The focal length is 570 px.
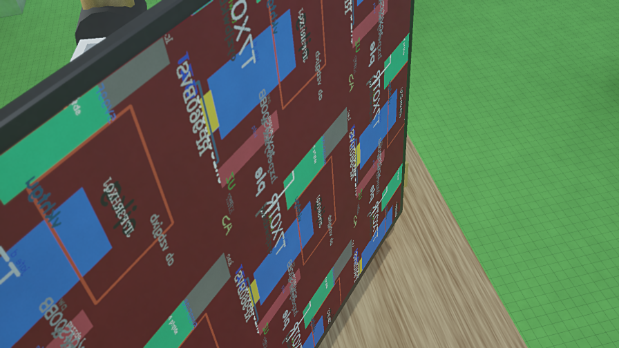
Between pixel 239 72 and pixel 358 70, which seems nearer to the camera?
pixel 239 72

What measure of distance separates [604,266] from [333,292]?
138.3 centimetres

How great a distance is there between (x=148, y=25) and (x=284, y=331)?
289mm

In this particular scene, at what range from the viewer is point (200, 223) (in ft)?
0.964

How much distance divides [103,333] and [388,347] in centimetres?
42.5

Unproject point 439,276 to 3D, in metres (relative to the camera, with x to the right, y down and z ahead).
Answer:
(0.154, 0.122, 0.684)

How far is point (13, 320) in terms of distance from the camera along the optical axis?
208 millimetres

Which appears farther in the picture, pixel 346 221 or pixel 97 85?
pixel 346 221

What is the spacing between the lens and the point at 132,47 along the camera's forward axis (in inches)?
8.57

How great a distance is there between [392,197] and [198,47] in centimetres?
37.2

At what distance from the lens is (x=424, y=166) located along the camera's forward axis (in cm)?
82.0

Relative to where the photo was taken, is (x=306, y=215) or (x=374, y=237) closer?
(x=306, y=215)

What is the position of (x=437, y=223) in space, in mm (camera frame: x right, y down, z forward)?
(166, 64, 743)

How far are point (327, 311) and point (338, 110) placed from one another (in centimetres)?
20.7

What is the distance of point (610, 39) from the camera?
2442 millimetres

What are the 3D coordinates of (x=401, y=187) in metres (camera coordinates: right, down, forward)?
(0.098, 0.014, 0.610)

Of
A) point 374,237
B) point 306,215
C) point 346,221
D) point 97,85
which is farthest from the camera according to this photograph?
point 374,237

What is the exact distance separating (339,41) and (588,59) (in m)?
2.313

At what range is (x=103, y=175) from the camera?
22.4 cm

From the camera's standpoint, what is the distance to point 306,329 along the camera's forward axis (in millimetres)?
485

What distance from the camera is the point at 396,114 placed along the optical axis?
1.697 ft

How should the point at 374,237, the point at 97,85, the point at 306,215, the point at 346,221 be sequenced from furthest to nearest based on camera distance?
the point at 374,237 → the point at 346,221 → the point at 306,215 → the point at 97,85

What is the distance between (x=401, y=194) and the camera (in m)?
0.618
